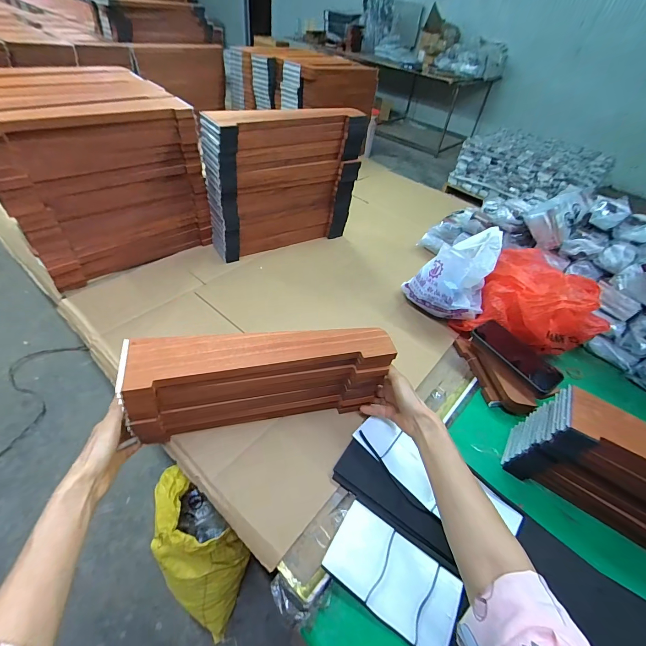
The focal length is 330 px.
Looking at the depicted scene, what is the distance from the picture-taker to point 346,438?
0.52m

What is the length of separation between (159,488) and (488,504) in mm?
708

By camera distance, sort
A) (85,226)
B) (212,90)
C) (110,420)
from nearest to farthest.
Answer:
(110,420) < (85,226) < (212,90)

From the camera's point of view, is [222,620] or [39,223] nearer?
[39,223]

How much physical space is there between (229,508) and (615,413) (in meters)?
0.52

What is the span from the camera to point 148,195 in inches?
27.63

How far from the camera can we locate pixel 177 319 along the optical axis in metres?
0.66

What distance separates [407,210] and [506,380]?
2.354ft

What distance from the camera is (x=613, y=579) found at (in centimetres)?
43.4

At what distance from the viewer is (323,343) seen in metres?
0.46

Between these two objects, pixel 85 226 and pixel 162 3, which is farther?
pixel 162 3

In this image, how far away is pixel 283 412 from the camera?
20.73 inches

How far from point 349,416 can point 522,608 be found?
0.32 metres

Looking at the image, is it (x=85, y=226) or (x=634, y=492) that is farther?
(x=85, y=226)

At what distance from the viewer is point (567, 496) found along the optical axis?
492 mm

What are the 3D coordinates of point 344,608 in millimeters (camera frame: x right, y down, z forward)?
(25, 333, 383)

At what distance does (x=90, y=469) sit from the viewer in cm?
35.7

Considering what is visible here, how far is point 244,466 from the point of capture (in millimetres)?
489

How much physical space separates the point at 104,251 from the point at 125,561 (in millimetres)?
858

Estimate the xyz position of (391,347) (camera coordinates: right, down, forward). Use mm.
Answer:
(98, 35, 465)

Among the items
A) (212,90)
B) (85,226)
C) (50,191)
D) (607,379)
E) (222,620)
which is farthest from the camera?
(212,90)

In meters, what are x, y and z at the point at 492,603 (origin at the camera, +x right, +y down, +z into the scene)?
(0.148, 0.244, 0.286)

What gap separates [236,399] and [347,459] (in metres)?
0.19
